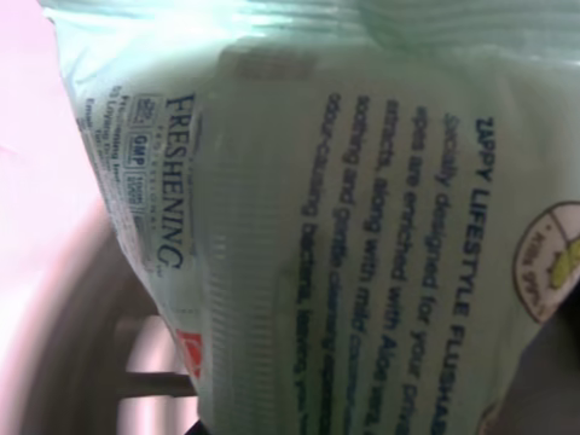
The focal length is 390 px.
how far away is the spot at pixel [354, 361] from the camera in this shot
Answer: 6.0cm
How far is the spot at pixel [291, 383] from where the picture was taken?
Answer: 6.2cm
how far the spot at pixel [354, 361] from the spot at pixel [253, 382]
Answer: 1.6cm
